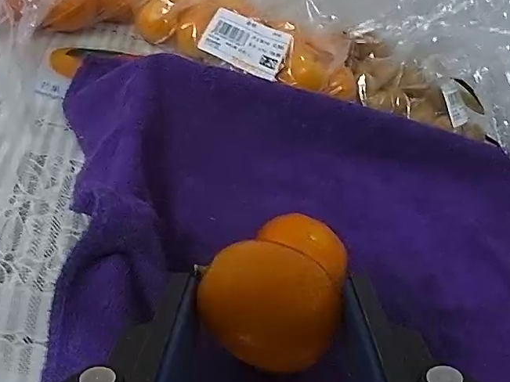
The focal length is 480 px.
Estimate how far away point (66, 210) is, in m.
0.20
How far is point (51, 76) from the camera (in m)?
0.26
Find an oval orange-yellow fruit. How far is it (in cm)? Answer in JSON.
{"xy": [269, 304], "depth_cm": 11.0}
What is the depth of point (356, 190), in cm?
28.1
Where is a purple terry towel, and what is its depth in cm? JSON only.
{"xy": [196, 153], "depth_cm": 24.4}
